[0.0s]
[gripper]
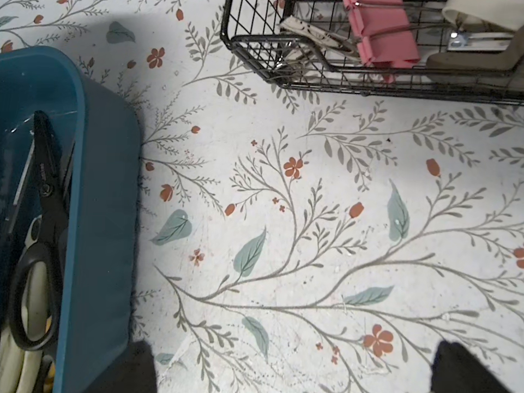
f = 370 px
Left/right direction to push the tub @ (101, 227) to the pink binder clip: right.
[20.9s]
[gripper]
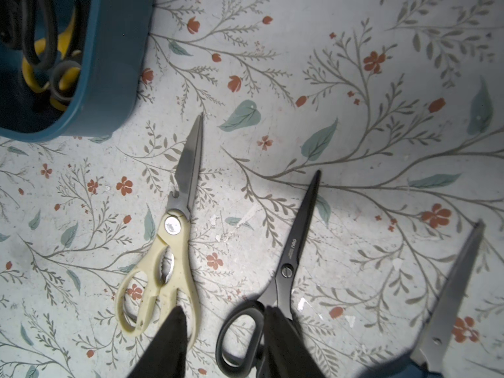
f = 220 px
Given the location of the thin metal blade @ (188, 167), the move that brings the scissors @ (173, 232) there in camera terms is 0.01 metres right, 0.05 metres up and 0.00 metres back.
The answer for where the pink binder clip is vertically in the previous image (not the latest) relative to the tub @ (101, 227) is up.
